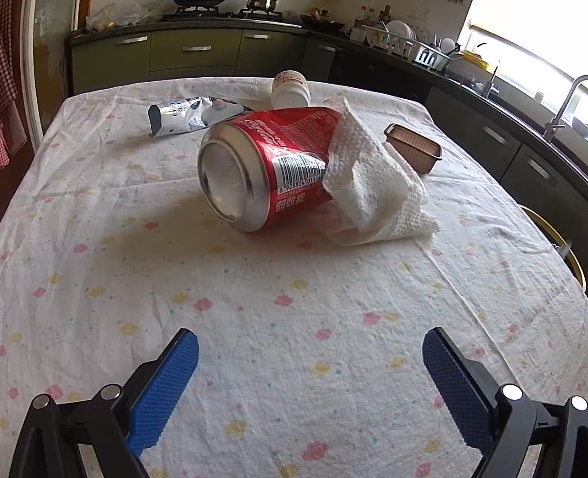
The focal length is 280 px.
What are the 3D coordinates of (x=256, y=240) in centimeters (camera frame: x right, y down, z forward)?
(-2.3, 0.1, 16.9)

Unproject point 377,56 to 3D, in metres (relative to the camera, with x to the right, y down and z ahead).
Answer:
(0.350, -0.800, 1.002)

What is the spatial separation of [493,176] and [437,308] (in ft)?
2.806

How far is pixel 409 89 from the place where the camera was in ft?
3.078

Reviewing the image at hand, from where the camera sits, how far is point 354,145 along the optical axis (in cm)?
16.2

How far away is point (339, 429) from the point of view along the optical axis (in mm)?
100

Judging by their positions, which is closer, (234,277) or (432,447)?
(432,447)

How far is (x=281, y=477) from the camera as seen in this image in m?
0.081

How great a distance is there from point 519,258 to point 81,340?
0.360 meters

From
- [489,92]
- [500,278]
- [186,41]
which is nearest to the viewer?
[500,278]

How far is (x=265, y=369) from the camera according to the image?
11.5cm

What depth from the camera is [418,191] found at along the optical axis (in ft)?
0.606

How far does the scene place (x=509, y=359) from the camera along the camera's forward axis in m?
0.136

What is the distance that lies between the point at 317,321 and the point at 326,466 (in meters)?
0.072

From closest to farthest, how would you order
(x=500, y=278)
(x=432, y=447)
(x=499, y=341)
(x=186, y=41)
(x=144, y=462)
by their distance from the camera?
(x=144, y=462)
(x=432, y=447)
(x=499, y=341)
(x=500, y=278)
(x=186, y=41)

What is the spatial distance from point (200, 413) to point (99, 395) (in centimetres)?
4.8

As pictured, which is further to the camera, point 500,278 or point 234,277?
point 500,278

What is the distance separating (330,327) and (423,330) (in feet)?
0.187

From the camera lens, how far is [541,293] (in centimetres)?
19.1

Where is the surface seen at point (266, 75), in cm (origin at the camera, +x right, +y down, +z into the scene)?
(-16.4, -92.5, 139.9)

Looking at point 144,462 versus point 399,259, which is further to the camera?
point 399,259

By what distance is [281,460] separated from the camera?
0.086 metres

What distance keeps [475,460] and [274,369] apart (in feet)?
0.389
